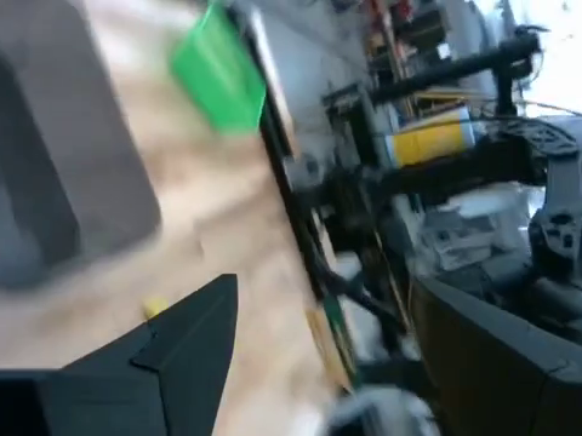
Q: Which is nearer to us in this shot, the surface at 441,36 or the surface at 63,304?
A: The surface at 63,304
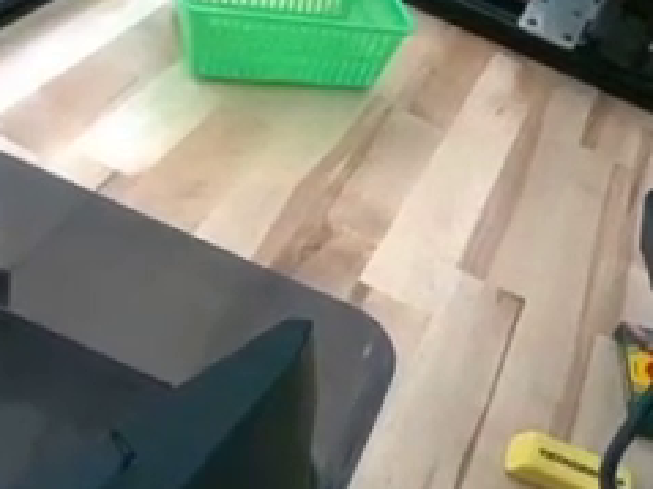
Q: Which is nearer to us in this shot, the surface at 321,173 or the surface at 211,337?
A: The surface at 211,337
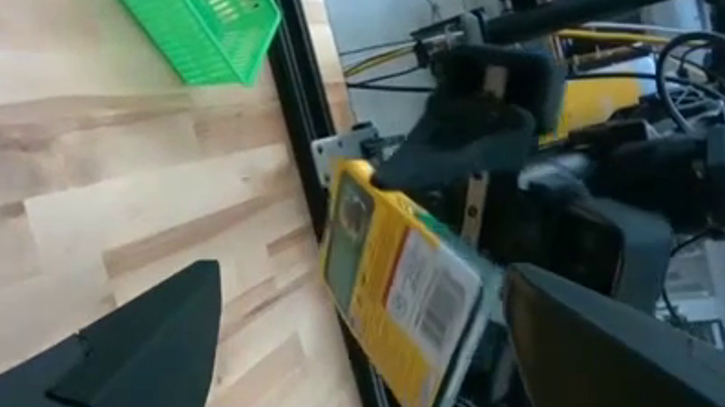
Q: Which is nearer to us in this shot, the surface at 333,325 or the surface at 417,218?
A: The surface at 417,218
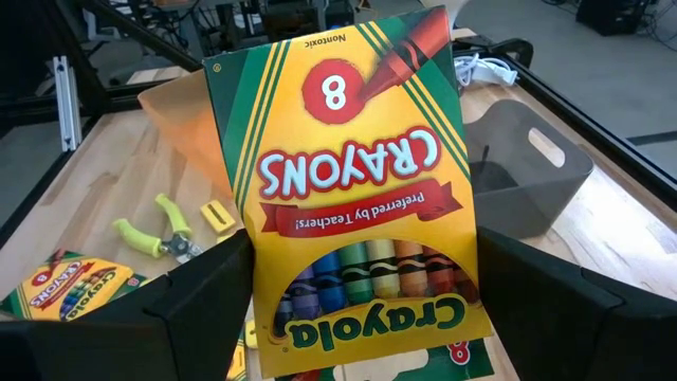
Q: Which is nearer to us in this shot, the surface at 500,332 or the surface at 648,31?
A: The surface at 500,332
